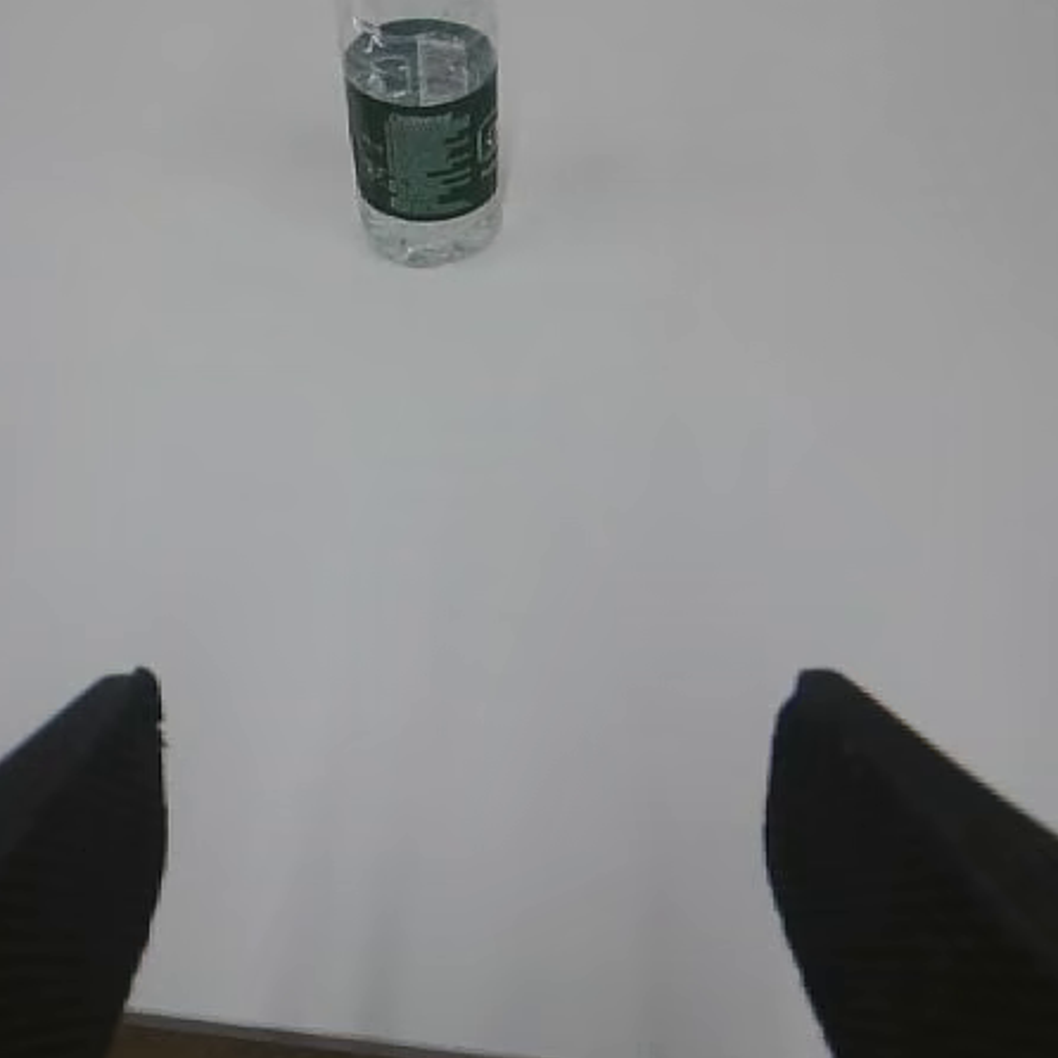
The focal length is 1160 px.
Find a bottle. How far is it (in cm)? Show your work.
Pixel: (416, 124)
Edge pixels: (346, 105), (498, 102)
Size in the image = sqrt((498 - 346)^2 + (105 - 102)^2) = 152 px
Physical size ≈ 5.6 cm
Depth = focal length * physical size / size in the image = 1160 * 5.6 / 152 = 42.7 cm
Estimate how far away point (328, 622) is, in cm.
38.8
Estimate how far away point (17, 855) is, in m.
0.09
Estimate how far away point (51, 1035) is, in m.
0.09
